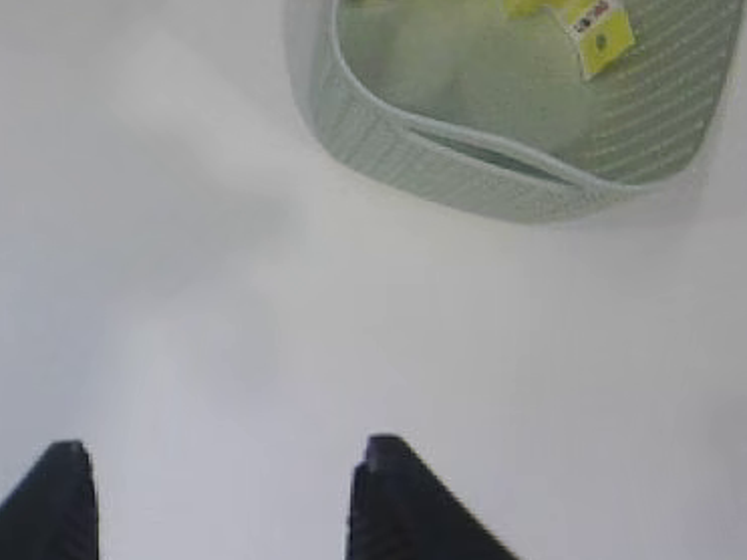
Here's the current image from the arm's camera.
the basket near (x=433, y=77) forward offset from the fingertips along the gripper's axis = 34.3 centimeters
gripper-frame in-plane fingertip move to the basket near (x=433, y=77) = Right by 10.4 centimeters, down by 3.8 centimeters
